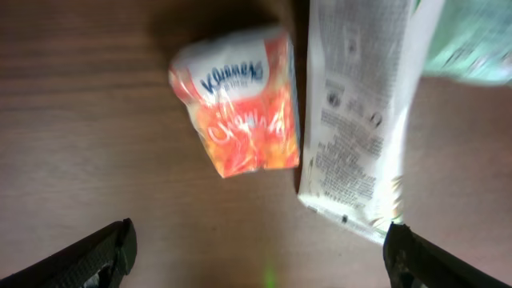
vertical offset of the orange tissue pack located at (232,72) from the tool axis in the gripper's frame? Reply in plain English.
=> The gripper's vertical error to the orange tissue pack located at (232,72), expressed in its own frame, is 52 mm up.
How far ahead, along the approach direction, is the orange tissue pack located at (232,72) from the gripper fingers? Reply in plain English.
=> Moving straight along its axis, the tool tip reaches the level of the orange tissue pack located at (232,72) after 42 mm.
